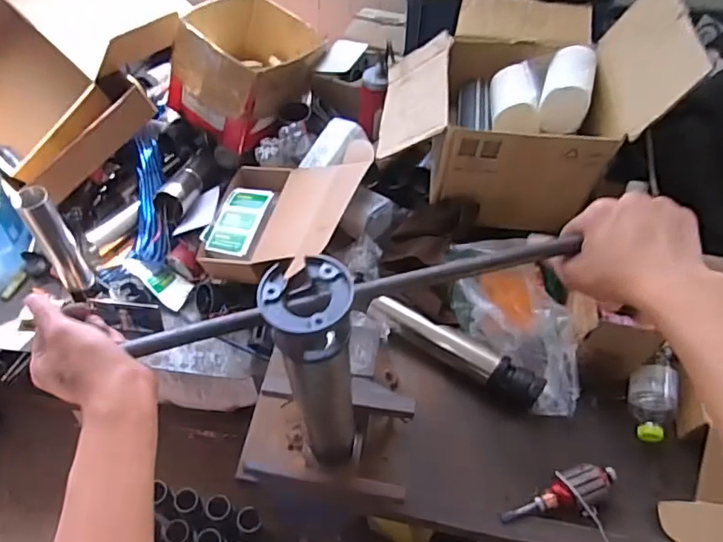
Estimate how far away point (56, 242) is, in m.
1.038
